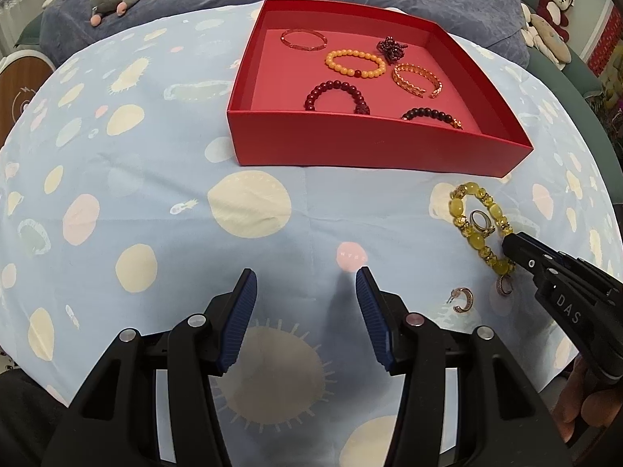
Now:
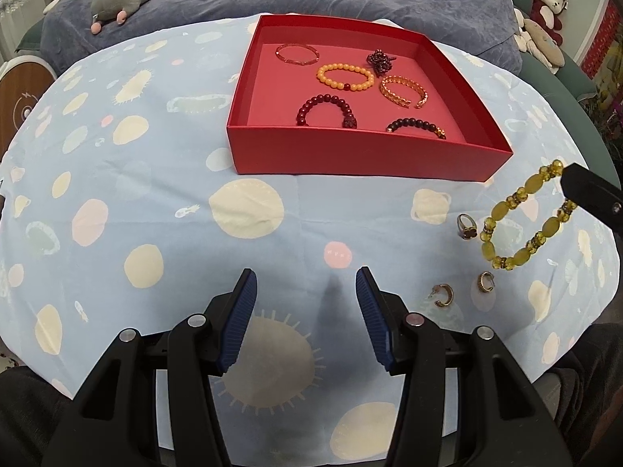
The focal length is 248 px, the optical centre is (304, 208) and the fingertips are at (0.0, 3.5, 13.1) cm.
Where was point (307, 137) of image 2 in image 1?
[316, 124]
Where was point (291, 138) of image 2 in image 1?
[298, 124]
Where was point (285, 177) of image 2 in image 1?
[292, 169]
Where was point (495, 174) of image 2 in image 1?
[513, 170]
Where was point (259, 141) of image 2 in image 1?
[263, 128]
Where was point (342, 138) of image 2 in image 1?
[354, 125]
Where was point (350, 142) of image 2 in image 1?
[363, 131]
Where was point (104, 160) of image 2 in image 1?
[97, 152]
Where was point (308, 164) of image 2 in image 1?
[317, 155]
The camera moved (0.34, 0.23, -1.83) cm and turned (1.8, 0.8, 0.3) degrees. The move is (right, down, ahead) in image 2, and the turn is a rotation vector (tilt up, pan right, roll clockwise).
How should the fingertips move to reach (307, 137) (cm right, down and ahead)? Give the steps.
Same point in image 1: (316, 124)
Lens distortion: small
Without the rotation = (316, 124) rotated by (-1.8, -0.8, -0.3) degrees = (312, 133)
Parallax in x = 312 - 307 = 5 px, too small to triangulate
Estimated depth ≈ 15.2 cm
Right of the camera = (x - centre x) · depth / focal length = (307 - 304) · 15.2 / 248 = 0.2 cm
Down from the camera = (y - centre y) · depth / focal length = (137 - 208) · 15.2 / 248 = -4.4 cm
From the fingertips = (right, down, depth) - fingertips = (0.2, -4.4, 15.2) - (0.0, 3.5, 13.1) = (0.2, -7.9, 2.1) cm
If I closed now, would that point be between the fingertips? no
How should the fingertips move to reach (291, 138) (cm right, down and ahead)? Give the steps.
Same point in image 1: (298, 124)
Lens distortion: small
Without the rotation = (298, 124) rotated by (-1.8, -0.8, -0.3) degrees = (294, 133)
Parallax in y = 133 - 138 = -5 px, too small to triangulate
Estimated depth ≈ 15.2 cm
Right of the camera = (x - centre x) · depth / focal length = (291 - 304) · 15.2 / 248 = -0.8 cm
Down from the camera = (y - centre y) · depth / focal length = (138 - 208) · 15.2 / 248 = -4.3 cm
From the fingertips = (right, down, depth) - fingertips = (-0.8, -4.3, 15.2) - (0.0, 3.5, 13.1) = (-0.8, -7.8, 2.1) cm
If I closed now, would that point be between the fingertips? no
